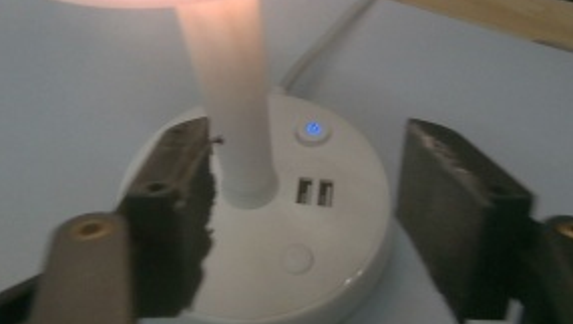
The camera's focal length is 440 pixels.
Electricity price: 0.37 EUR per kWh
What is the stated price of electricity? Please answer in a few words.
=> 0.37 EUR per kWh
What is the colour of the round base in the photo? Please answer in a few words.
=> White
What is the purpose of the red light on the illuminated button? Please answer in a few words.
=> The light is blue, not red.
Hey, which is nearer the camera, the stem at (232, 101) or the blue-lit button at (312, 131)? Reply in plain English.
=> The stem, I think.
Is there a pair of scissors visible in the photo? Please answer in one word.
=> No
